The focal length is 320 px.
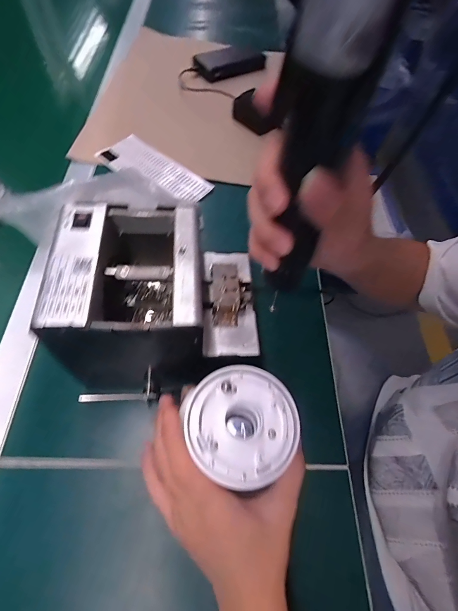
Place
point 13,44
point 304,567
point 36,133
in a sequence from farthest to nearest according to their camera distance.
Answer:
point 36,133, point 13,44, point 304,567

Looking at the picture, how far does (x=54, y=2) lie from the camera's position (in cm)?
124.0

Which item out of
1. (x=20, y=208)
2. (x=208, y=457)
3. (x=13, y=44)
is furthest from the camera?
(x=13, y=44)

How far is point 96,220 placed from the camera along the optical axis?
11.11 inches

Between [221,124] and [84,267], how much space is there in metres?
0.799

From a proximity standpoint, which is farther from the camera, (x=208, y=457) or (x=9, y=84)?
(x=9, y=84)

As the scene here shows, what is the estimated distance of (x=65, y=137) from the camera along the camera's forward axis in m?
1.793

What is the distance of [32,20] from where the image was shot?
1.283m

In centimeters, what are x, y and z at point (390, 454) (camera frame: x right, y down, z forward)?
(19.0, 17.6, 38.2)

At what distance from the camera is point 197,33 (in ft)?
3.091

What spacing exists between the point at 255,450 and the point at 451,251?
30.1 centimetres

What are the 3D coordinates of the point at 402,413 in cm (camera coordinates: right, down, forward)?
(19.5, 12.1, 36.5)

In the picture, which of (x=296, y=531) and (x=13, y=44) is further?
(x=13, y=44)

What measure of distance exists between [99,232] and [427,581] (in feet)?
1.532

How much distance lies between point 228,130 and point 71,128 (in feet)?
4.288

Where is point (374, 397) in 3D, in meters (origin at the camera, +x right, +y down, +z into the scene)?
(0.238, 0.151, 0.530)

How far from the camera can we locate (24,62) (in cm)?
142.8

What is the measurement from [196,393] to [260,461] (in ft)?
0.205

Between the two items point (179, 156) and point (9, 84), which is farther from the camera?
point (9, 84)

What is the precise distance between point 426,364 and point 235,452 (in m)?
0.479

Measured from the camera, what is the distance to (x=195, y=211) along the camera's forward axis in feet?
0.992

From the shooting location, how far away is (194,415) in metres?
0.225

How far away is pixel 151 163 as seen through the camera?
545 millimetres
